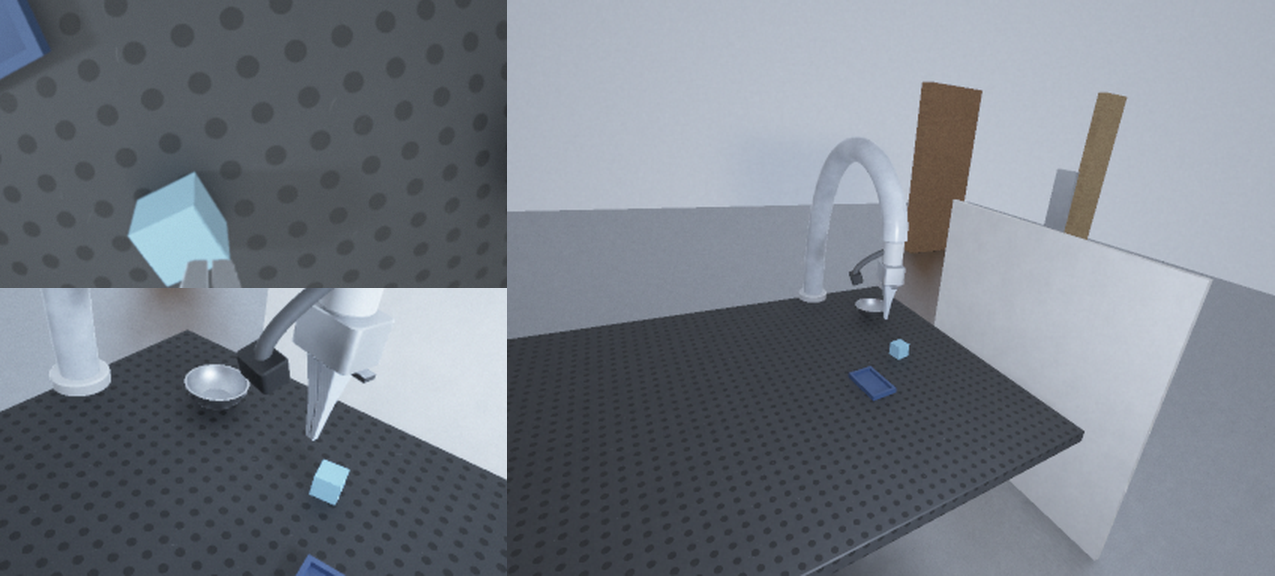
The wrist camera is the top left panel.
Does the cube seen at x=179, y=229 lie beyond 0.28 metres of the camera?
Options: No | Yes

No

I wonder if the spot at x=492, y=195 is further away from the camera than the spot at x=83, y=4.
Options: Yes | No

Yes

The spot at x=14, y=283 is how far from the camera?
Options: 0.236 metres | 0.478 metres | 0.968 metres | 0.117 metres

0.236 metres

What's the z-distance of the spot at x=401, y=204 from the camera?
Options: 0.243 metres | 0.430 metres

0.243 metres

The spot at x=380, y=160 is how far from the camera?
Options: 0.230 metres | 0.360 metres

0.230 metres

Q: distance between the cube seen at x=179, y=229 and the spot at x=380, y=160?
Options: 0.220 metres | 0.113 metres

0.113 metres

